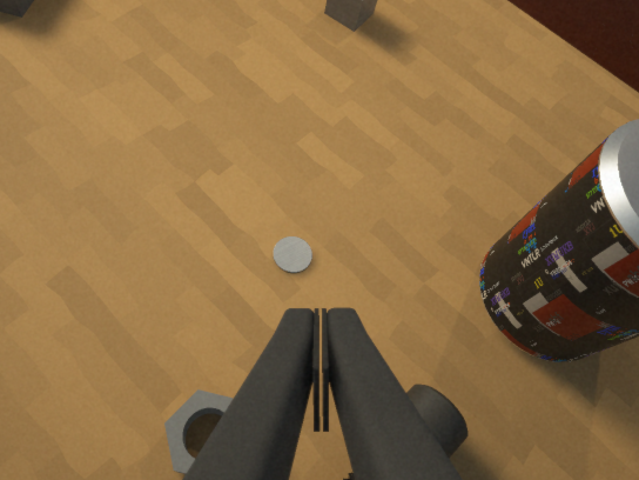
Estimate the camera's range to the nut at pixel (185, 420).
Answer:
About 21.2 cm
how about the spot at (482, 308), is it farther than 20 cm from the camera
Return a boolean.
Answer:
True
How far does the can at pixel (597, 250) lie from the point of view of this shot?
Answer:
About 19.2 cm
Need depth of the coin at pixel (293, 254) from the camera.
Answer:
About 27.0 cm
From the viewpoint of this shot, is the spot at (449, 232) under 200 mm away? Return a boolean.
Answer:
False
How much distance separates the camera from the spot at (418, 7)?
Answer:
About 37.5 cm
